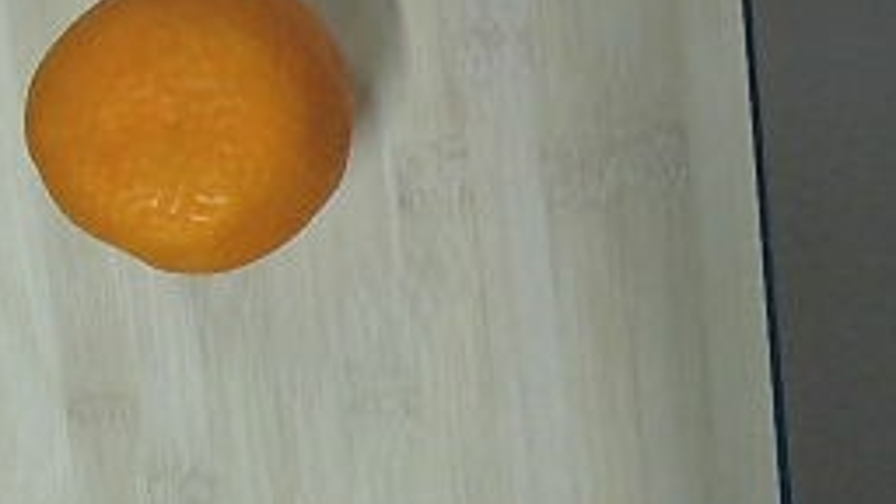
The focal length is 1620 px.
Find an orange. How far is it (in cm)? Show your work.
Pixel: (190, 99)
Edge pixels: (83, 230), (305, 7)
Span in the image = √((305 − 83)² + (230 − 7)²) = 315 px
True span ≈ 7.1 cm
Distance = focal length × true span ÷ span in the image = 1620 × 7.1 ÷ 315 = 36.5 cm
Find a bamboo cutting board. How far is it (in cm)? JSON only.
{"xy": [425, 477], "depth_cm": 44.5}
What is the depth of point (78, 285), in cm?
43.5
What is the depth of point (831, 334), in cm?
44.7
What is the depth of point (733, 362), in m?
0.44
